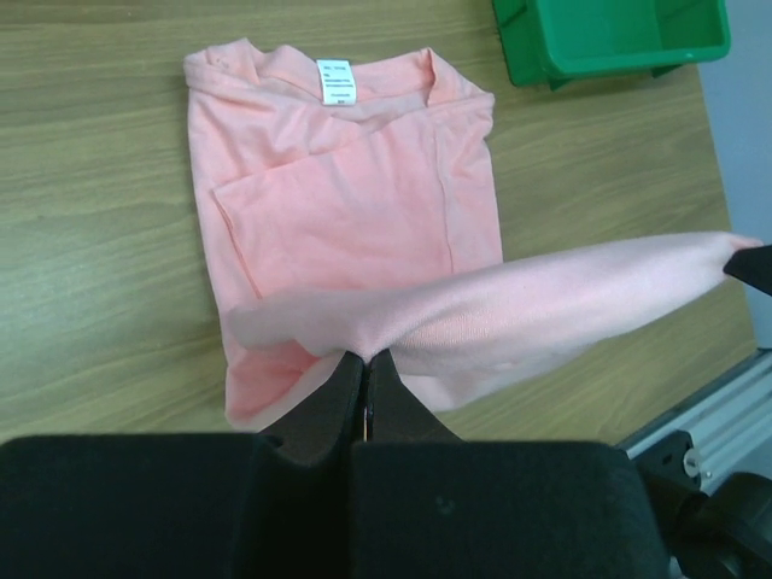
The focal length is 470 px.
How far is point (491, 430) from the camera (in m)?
0.402
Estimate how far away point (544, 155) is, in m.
0.433
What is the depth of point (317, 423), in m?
0.084
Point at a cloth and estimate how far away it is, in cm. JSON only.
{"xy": [366, 196], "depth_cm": 35.6}
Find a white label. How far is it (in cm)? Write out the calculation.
Location: (339, 87)
Edge pixels: (334, 61), (341, 103)
Span in pixels = sqrt((341 - 334)**2 + (103 - 61)**2) = 43 px
Actual span ~ 3.2 cm
Depth = focal length * actual span / span in pixels = 470 * 3.2 / 43 = 35.0 cm
